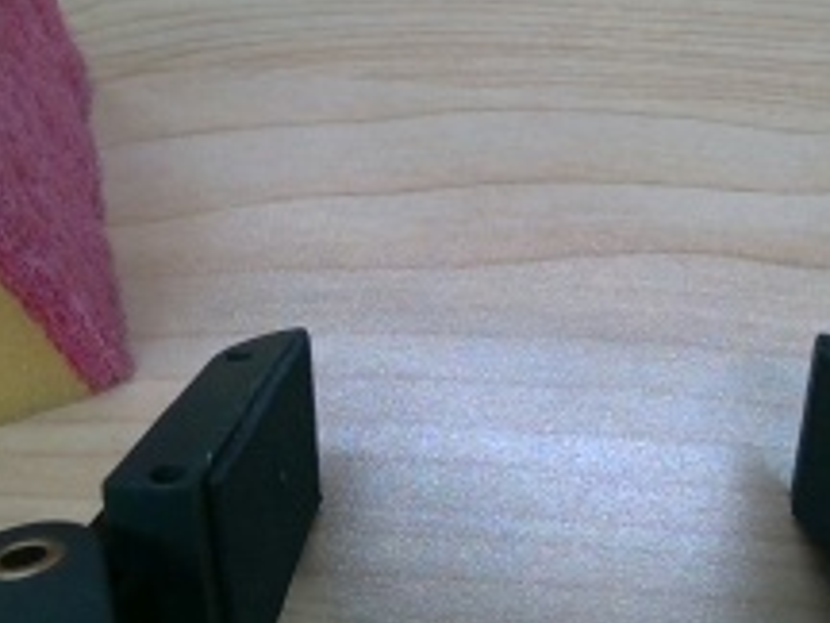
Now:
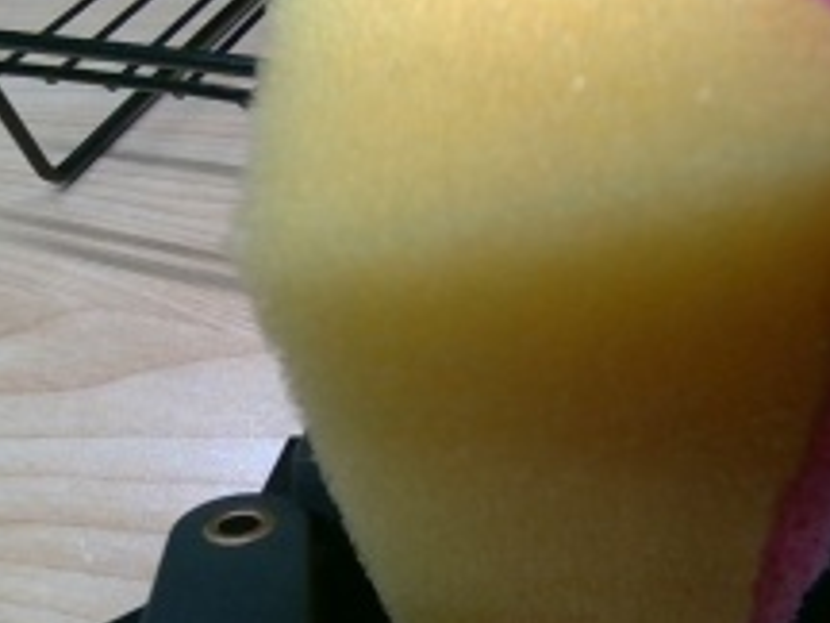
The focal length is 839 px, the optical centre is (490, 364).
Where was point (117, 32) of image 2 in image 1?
out of view
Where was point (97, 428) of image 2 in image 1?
out of view
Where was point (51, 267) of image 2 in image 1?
out of view
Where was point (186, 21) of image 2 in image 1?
out of view
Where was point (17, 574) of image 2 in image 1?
out of view
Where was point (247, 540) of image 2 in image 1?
on the gripper
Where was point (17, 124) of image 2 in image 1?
out of view
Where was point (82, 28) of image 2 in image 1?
out of view
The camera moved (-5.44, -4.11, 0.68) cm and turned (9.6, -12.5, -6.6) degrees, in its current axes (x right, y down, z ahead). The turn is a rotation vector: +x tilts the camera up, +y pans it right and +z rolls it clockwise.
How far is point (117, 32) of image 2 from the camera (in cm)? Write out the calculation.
Same point in image 1: out of view, so can't triangulate
Estimated depth ≈ 27.6 cm
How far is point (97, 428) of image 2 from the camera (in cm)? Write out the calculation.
Same point in image 1: out of view, so can't triangulate
Estimated depth ≈ 16.7 cm
